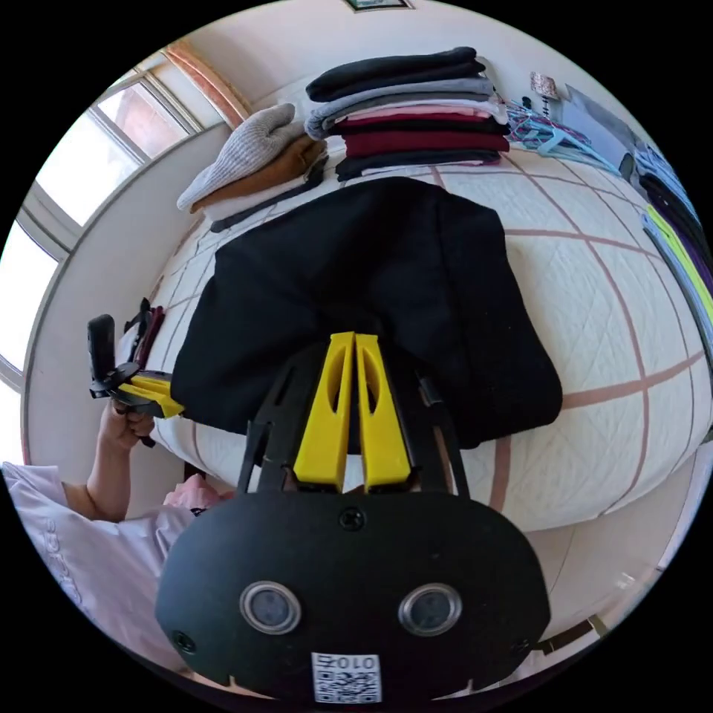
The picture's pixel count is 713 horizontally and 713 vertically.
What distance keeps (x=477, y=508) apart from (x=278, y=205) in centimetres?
61.9

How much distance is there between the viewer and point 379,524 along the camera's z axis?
1.73 inches

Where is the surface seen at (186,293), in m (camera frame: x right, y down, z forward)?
(-0.461, -0.196, 0.431)

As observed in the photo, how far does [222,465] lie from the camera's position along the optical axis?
0.771 feet

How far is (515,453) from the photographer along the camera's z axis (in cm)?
13.0

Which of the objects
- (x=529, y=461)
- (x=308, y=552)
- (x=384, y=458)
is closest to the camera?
(x=308, y=552)

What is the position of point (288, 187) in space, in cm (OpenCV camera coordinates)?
(-16.5, -42.6, 37.3)

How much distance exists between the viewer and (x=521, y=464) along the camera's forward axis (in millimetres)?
126

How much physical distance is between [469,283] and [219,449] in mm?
343

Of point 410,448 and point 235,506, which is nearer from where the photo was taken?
point 235,506

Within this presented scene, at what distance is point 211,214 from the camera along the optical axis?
0.42m

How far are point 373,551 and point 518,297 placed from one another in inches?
7.55

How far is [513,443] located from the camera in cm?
13.2

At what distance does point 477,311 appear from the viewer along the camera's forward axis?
0.14m

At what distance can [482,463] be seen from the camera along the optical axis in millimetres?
137

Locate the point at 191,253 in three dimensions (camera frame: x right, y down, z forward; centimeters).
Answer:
(-61.8, -41.8, 56.0)

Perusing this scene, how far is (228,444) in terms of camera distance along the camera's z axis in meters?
0.23

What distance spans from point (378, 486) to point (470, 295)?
15.5 cm

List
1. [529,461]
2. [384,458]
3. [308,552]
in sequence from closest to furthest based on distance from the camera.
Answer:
[308,552], [384,458], [529,461]

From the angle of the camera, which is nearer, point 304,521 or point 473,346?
point 304,521

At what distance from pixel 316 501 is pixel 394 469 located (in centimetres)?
2.7

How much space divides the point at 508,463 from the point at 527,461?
18 mm

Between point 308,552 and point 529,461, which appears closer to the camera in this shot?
point 308,552
